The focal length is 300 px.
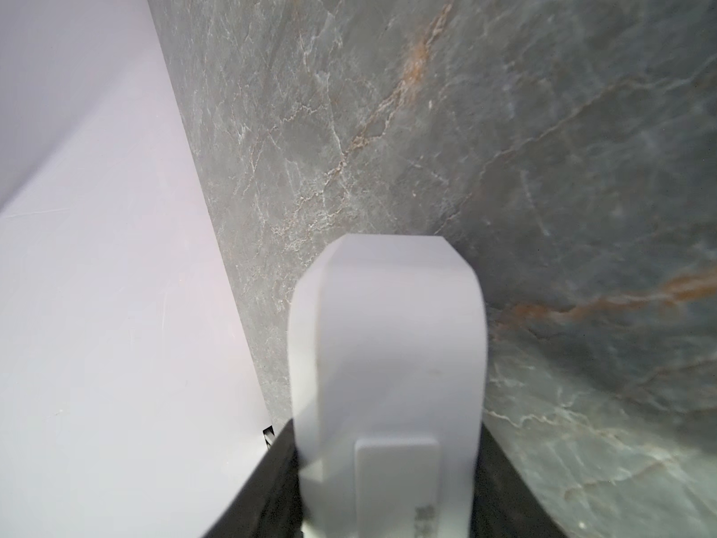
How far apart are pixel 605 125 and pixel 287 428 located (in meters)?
0.112

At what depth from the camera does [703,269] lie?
69 millimetres

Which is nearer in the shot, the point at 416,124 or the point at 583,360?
the point at 583,360

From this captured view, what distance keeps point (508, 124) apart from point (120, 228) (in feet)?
1.715

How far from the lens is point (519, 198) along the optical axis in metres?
0.100

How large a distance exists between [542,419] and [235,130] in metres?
0.304

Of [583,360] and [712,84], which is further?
[583,360]

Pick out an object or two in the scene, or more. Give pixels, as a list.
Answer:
- alarm (388, 325)

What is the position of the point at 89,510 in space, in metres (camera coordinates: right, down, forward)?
(-0.364, 0.307, 0.434)

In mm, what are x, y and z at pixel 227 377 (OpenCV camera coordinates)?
(-212, 167, 510)

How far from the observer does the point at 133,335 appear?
0.453 m

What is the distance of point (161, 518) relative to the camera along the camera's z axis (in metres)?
0.476

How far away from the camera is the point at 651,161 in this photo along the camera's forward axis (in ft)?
0.236

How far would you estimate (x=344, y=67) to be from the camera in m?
0.150

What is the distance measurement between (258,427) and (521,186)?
0.572 metres

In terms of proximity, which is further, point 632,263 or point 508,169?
point 508,169

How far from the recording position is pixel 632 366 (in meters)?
0.086

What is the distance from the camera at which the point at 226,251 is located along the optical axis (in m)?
0.436
